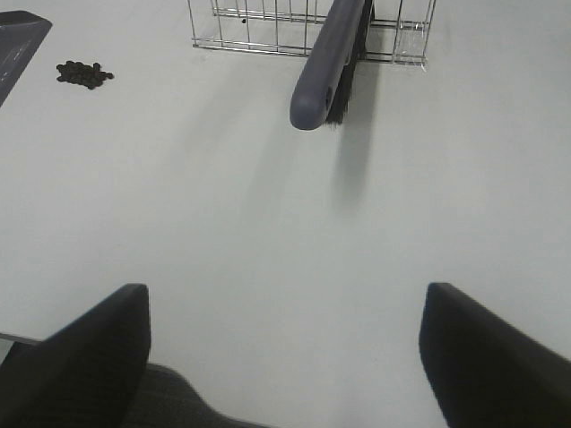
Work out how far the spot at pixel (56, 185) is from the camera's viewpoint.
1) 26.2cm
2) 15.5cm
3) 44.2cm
3
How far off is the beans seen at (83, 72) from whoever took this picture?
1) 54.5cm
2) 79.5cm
1
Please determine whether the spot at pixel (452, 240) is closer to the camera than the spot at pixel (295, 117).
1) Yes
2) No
2
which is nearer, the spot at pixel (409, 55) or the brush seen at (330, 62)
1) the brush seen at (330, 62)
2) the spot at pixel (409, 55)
1
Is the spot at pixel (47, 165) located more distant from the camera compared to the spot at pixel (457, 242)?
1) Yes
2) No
1
